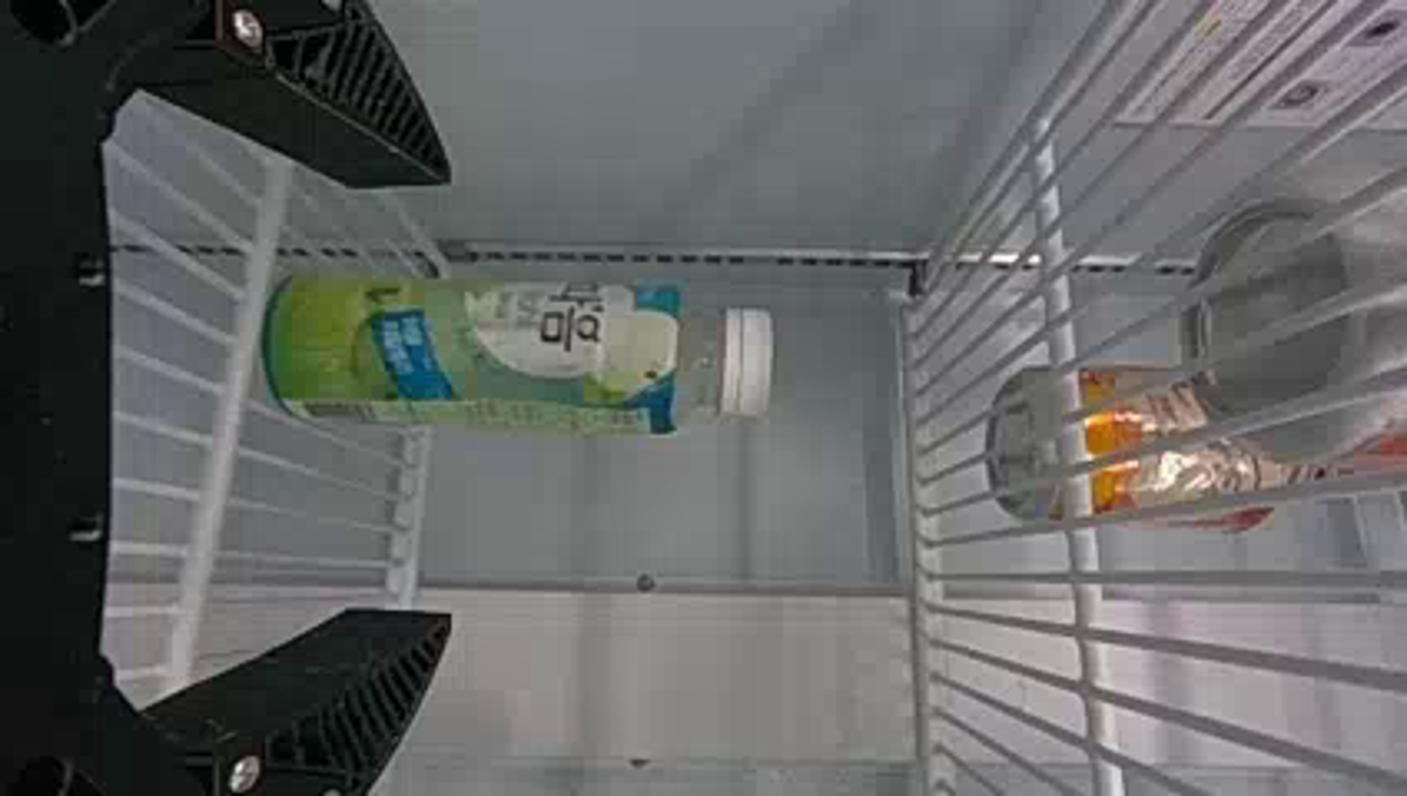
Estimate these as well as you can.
**Question:** how wide would u say the bottle seen at 519,356 is
(in cm)
**Answer:** 5.2 cm

**Question:** Tell me the distance between the camera and the bottle seen at 519,356. (in cm)
**Answer:** 24.4 cm

**Question:** What is the longest dimension of the bottle seen at 519,356? (in cm)
**Answer:** 17.4 cm

